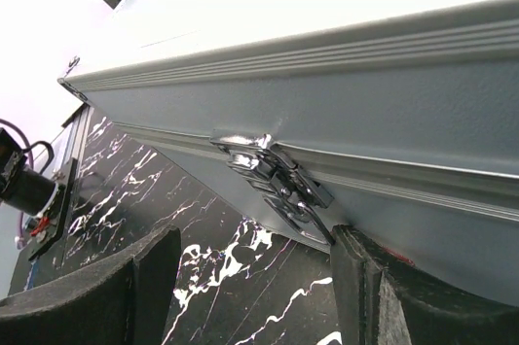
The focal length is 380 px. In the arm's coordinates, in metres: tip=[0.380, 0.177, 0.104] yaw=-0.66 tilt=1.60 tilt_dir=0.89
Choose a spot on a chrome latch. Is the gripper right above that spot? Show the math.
Chrome latch: pixel (284, 184)
Spot straight below the gripper: (356, 308)
Offset right in the picture ≈ 0.029 m, after correcting for the viewing angle (in raw pixels, the point is left of the landing spot)
Offset up in the picture ≈ -0.008 m, after correcting for the viewing angle (in raw pixels, the point is above the landing spot)
Picture right, in the arm's axes = (cos(yaw), sin(yaw)) = (cos(-0.66), sin(-0.66)) = (0.790, -0.613)
Picture up, in the arm's axes = (-sin(yaw), cos(yaw)) = (0.613, 0.790)
Move = offset right × picture right + offset up × picture up = 0.029 × (0.790, -0.613) + (-0.008) × (0.613, 0.790) = (0.018, -0.024) m
Target = tip + move = (0.380, 0.177) + (0.018, -0.024) = (0.398, 0.153) m
Distance to move = √(0.018² + (-0.024)²) = 0.030 m
Lined up (within 0.02 m)? 0.030 ≥ 0.02, so no
